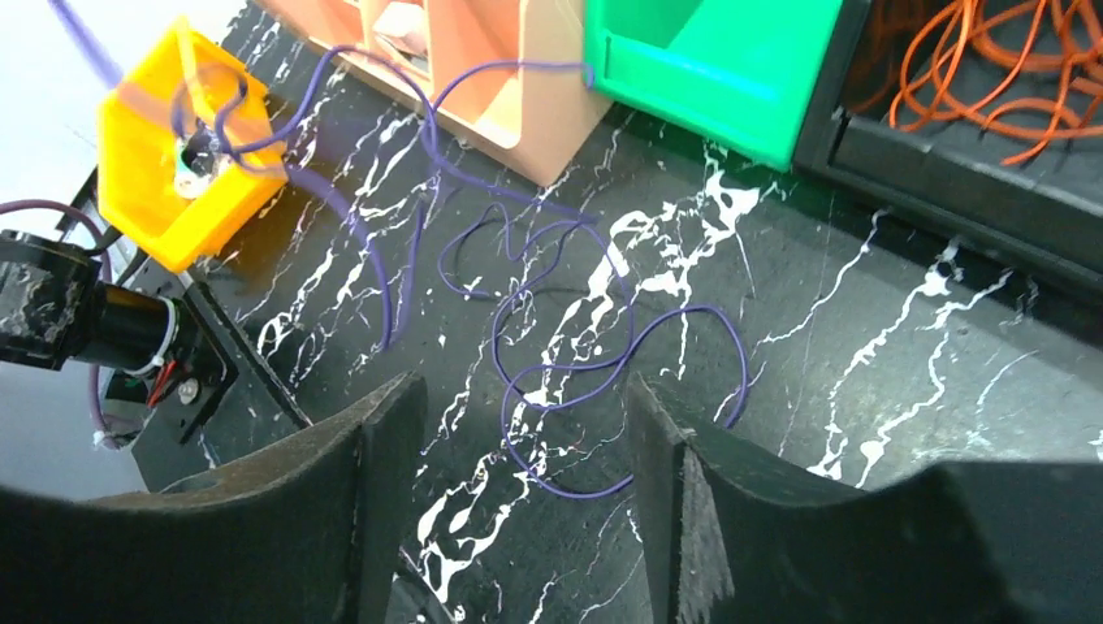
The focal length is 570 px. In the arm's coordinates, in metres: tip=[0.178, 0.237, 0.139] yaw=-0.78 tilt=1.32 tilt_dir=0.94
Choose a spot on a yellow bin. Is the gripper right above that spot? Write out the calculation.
Yellow bin: pixel (181, 224)
Spot straight below the gripper: (663, 453)
Gap right in the image ≈ -0.342 m
Gap up in the image ≈ 0.192 m
Image right, in the arm's axes = (cos(yaw), sin(yaw)) = (cos(-0.78), sin(-0.78)) = (0.711, -0.703)
Image up, in the arm's axes = (-sin(yaw), cos(yaw)) = (0.703, 0.711)
Move = gap right × image right + gap up × image up = -0.342 × (0.711, -0.703) + 0.192 × (0.703, 0.711) = (-0.108, 0.377) m
Target = tip + move = (0.178, 0.237) + (-0.108, 0.377) = (0.070, 0.614) m
Distance to move = √((-0.108)² + 0.377²) = 0.392 m
Lined up (within 0.02 m)? 0.392 ≥ 0.02, so no
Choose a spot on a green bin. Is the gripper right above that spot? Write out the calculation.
Green bin: pixel (691, 70)
Spot straight below the gripper: (663, 453)
Gap right in the image ≈ 0.043 m
Gap up in the image ≈ 0.153 m
Image right, in the arm's axes = (cos(yaw), sin(yaw)) = (cos(-0.78), sin(-0.78)) = (0.711, -0.703)
Image up, in the arm's axes = (-sin(yaw), cos(yaw)) = (0.703, 0.711)
Move = gap right × image right + gap up × image up = 0.043 × (0.711, -0.703) + 0.153 × (0.703, 0.711) = (0.138, 0.079) m
Target = tip + move = (0.178, 0.237) + (0.138, 0.079) = (0.316, 0.316) m
Distance to move = √(0.138² + 0.079²) = 0.159 m
Lined up (within 0.02 m)? 0.159 ≥ 0.02, so no
